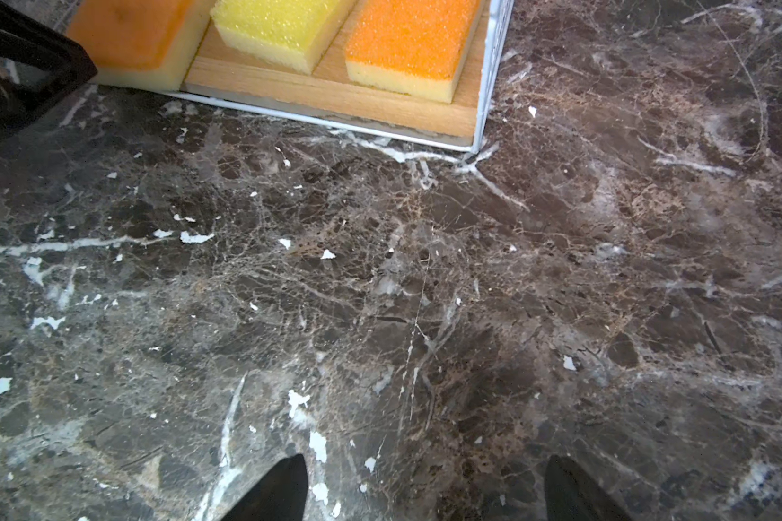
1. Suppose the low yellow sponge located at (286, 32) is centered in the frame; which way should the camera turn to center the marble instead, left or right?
Right.
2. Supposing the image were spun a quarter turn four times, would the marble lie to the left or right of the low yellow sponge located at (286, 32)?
Right.
